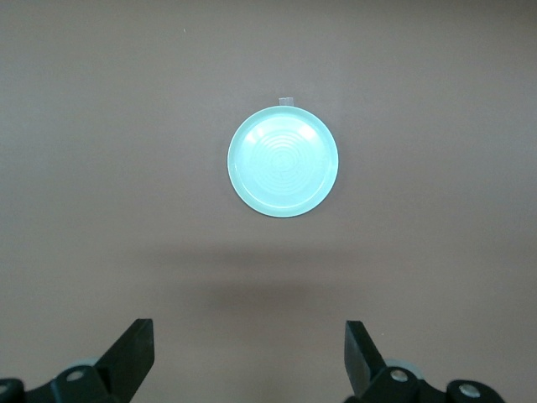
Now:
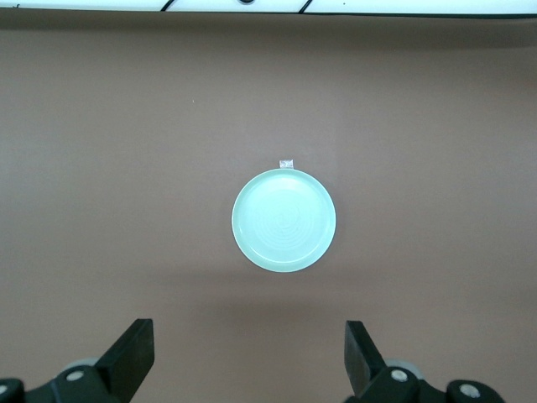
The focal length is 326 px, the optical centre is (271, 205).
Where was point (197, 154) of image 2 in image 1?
[189, 90]
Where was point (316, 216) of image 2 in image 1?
[318, 158]
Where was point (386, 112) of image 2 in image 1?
[395, 45]
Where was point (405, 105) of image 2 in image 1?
[416, 37]
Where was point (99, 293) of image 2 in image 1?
[87, 240]
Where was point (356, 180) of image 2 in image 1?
[360, 121]
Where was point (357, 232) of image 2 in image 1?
[361, 177]
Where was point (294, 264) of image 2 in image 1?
[294, 210]
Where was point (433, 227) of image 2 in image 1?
[440, 172]
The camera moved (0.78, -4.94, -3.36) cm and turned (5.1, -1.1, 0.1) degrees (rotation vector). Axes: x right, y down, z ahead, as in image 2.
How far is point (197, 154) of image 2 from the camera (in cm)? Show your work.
Match in image 1: (189, 90)
Lens distortion: small
Without the rotation = (189, 90) rotated by (-5.1, 1.1, -0.1) degrees = (198, 122)
Disparity in y = 122 - 154 = -32 px
Pixels from centre = 122 - 205 = -83 px
Depth = (focal length * move down - pixels from centre * move ahead) / disparity = (326 * (-4.94) - (-83) * (-3.36)) / (-32) = (-1610.44 - 278.88) / (-32) = -1889.32 / (-32) = 59.0 cm
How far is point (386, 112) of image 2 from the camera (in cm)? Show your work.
Match in image 1: (395, 45)
Lens distortion: small
Without the rotation = (395, 45) rotated by (-5.1, 1.1, -0.1) degrees = (397, 78)
Disparity in y = 78 - 112 = -34 px
Pixels from centre = 78 - 205 = -127 px
Depth = (focal length * move down - pixels from centre * move ahead) / disparity = (326 * (-4.94) - (-127) * (-3.36)) / (-34) = (-1610.44 - 426.72) / (-34) = -2037.16 / (-34) = 59.9 cm
